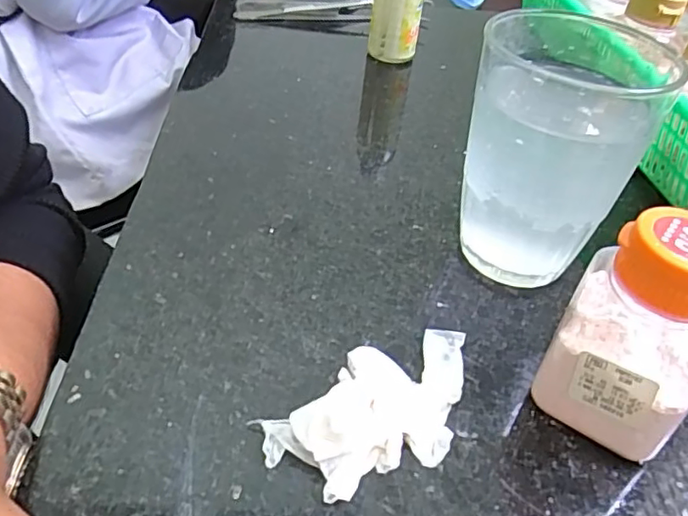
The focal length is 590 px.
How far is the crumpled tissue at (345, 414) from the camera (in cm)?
18.4
